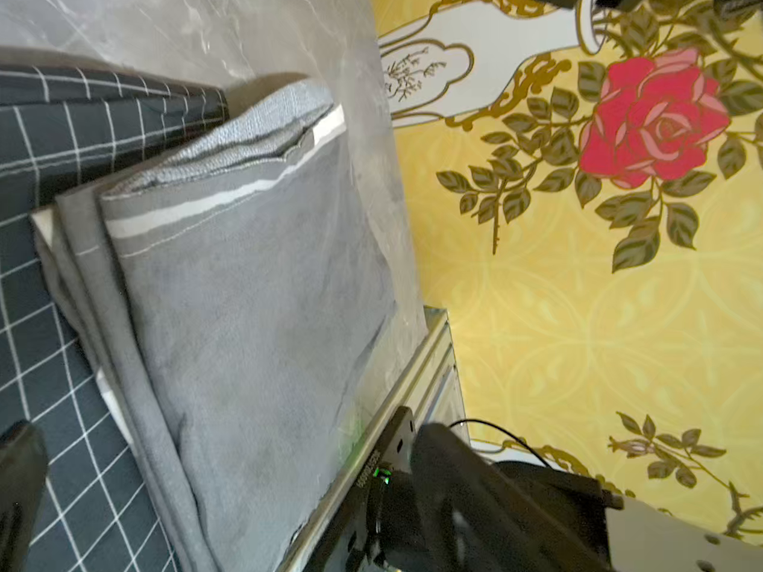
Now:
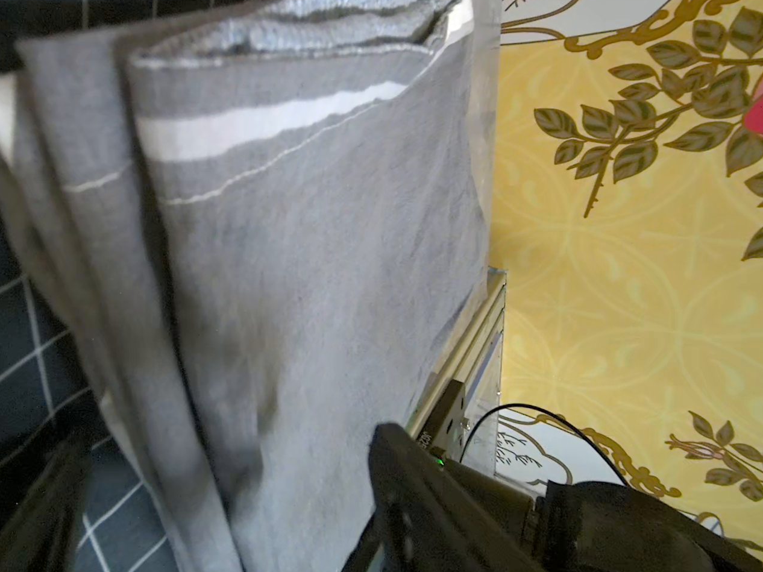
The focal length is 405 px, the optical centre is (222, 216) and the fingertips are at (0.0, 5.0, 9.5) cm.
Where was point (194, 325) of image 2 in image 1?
[141, 321]
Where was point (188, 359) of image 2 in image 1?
[142, 342]
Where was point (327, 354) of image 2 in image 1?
[250, 361]
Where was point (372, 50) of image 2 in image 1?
[235, 168]
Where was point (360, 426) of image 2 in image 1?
[289, 422]
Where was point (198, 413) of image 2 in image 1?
[148, 377]
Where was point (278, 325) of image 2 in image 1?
[202, 332]
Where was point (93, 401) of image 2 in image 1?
[91, 382]
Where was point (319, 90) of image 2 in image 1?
[202, 194]
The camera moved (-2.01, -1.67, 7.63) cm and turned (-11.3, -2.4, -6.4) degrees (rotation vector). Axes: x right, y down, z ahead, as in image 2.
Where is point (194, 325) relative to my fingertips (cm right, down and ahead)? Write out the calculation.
In image 1: (141, 321)
Lens distortion: small
With the camera's turn undone = (141, 321) rotated by (11.3, 2.4, 6.4) degrees = (154, 230)
Disparity in y = 230 - 325 = -95 px
Pixels from centre = 230 - 216 = 14 px
Depth = (focal length * move down - pixels from centre * move ahead) / disparity = (405 * (-1.67) - 14 * 7.63) / (-95) = (-676.35 - 106.82) / (-95) = -783.17 / (-95) = 8.2 cm
Right of the camera = (x - centre x) * depth / focal length = (194 - 222) * 8.2 / 405 = -0.6 cm
Down from the camera = (y - centre y) * depth / focal length = (325 - 216) * 8.2 / 405 = 2.2 cm
Offset = (right, down, depth) - fingertips = (-0.6, 2.2, 8.2) - (0.0, 5.0, 9.5) = (-0.6, -2.8, -1.3) cm
Between the fingers? no
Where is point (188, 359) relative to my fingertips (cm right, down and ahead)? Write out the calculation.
In image 1: (142, 342)
Lens distortion: small
With the camera's turn undone = (142, 342) rotated by (11.3, 2.4, 6.4) degrees = (154, 250)
Disparity in y = 250 - 359 = -109 px
Pixels from centre = 250 - 216 = 34 px
Depth = (focal length * move down - pixels from centre * move ahead) / disparity = (405 * (-1.67) - 34 * 7.63) / (-109) = (-676.35 - 259.42) / (-109) = -935.77 / (-109) = 8.6 cm
Right of the camera: about -0.7 cm
Down from the camera: about 2.8 cm
Offset = (right, down, depth) - fingertips = (-0.7, 2.8, 8.6) - (0.0, 5.0, 9.5) = (-0.7, -2.2, -0.9) cm
Between the fingers? no
